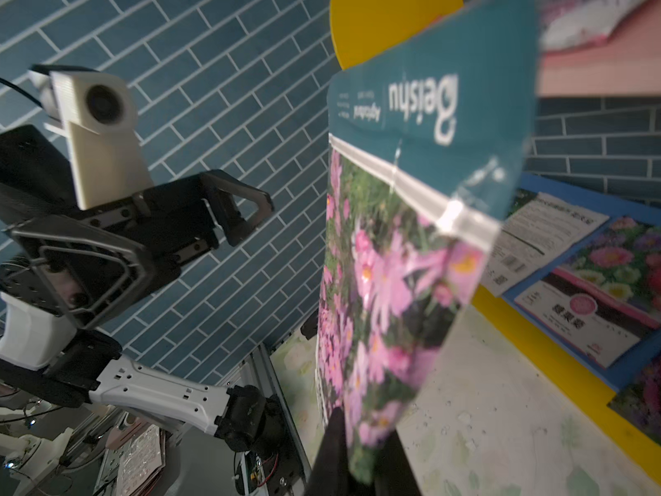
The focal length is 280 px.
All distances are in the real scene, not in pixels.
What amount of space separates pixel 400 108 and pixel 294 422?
64.3 centimetres

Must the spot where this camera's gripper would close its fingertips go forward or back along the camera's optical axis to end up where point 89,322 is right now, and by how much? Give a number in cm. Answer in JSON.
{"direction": "forward", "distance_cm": 8.8}

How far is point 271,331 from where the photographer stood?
86.0 centimetres

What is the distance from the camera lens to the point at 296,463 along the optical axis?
507mm

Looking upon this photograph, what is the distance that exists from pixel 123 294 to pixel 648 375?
41.4 centimetres

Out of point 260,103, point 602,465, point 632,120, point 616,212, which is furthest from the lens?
point 260,103

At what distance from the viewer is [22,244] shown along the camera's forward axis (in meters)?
0.164

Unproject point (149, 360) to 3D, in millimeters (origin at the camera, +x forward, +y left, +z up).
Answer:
(741, 456, -267)

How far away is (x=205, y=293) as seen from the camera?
2.477 feet

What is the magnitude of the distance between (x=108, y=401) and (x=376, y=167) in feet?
1.839

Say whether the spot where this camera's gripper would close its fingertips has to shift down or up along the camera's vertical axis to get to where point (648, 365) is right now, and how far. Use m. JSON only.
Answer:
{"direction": "down", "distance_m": 0.046}

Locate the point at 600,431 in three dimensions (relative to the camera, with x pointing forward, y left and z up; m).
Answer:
(0.310, -0.335, -0.212)

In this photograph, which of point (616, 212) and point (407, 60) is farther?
point (616, 212)

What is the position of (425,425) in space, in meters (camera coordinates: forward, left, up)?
(0.433, -0.155, -0.269)

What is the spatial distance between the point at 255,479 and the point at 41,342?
406 millimetres

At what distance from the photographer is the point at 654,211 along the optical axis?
0.313 meters

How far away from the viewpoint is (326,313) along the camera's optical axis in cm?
14.7

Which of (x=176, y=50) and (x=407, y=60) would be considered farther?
(x=176, y=50)

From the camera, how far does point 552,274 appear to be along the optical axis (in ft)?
1.092

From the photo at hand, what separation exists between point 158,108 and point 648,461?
36.53 inches

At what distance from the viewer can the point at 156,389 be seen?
1.539 feet

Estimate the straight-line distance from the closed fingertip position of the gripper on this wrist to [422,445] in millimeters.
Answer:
422

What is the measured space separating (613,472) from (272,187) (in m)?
0.772

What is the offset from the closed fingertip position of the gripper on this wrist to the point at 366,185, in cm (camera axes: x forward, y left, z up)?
(0.1, -0.4, 7.3)

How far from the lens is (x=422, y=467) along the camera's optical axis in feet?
1.303

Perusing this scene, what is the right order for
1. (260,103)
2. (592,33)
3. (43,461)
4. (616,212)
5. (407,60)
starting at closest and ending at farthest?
(407,60) < (592,33) < (616,212) < (260,103) < (43,461)

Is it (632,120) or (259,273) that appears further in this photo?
(259,273)
